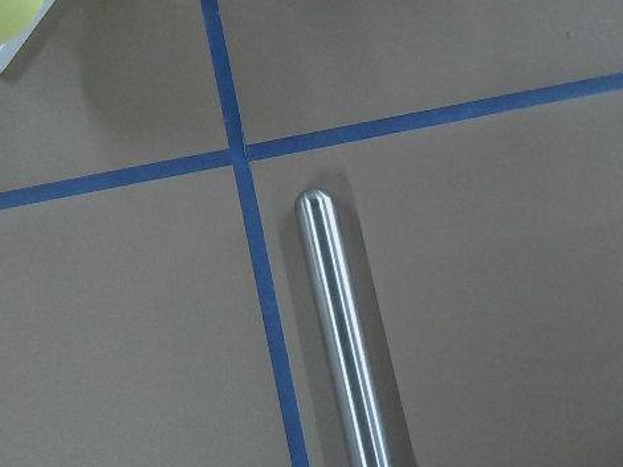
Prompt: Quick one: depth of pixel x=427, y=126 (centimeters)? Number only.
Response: 36.0

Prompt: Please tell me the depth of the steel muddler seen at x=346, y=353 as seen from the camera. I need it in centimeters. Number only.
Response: 34.8

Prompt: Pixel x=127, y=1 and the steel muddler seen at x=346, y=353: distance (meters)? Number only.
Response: 0.240

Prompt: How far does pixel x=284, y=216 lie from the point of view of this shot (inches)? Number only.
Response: 14.2

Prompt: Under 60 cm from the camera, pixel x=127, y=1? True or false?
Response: true

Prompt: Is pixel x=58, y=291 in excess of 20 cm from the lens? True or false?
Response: true

